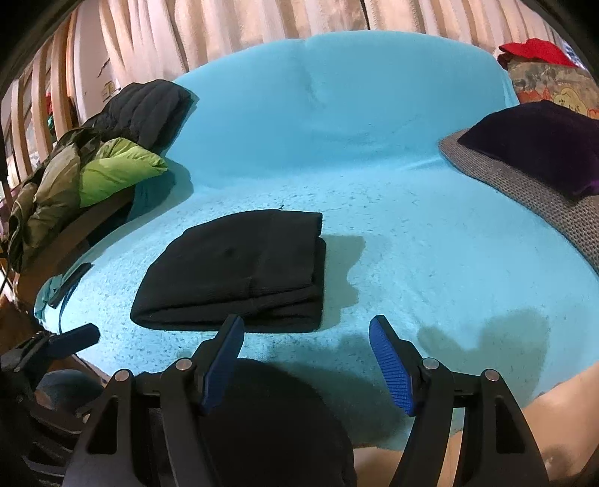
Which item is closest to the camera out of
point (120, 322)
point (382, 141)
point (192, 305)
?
point (192, 305)

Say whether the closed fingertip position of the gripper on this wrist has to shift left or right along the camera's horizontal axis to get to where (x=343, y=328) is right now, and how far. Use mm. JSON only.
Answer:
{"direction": "right", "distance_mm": 32}

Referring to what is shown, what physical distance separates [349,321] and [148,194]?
0.85m

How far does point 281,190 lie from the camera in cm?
52.1

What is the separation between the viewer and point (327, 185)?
50.1 cm

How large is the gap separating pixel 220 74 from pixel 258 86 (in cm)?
15.1

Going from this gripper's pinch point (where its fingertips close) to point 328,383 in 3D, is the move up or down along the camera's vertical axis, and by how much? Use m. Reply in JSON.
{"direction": "down", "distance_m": 0.060}

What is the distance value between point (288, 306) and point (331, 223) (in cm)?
19.5

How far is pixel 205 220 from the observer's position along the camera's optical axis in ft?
1.51

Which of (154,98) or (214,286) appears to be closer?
(214,286)

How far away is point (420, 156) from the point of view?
596mm

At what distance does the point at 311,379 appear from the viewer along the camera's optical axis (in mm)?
163

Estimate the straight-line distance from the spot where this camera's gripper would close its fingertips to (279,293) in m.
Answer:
0.06

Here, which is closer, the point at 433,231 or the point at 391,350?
the point at 391,350

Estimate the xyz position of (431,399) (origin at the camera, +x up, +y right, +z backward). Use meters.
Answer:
(-0.046, 0.041, -0.056)

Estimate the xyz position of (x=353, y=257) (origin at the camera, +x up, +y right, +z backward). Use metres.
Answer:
(-0.002, 0.057, -0.276)

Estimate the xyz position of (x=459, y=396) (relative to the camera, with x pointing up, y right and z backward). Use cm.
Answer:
(-5.1, 5.6, -5.9)

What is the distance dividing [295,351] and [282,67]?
73.3 centimetres

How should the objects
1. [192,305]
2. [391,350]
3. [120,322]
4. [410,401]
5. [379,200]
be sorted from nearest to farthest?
[410,401] → [391,350] → [192,305] → [120,322] → [379,200]

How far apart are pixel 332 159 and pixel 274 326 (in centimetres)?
57.4

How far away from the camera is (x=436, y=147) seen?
580mm

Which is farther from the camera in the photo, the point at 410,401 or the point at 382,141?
the point at 382,141

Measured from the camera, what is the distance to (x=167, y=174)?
685 mm

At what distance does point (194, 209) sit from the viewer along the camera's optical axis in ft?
1.78

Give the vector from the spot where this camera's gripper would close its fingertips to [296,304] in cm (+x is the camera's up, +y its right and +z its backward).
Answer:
(-0.3, -0.9, -6.0)

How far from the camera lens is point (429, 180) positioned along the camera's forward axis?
0.45 meters

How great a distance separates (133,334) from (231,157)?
0.60m
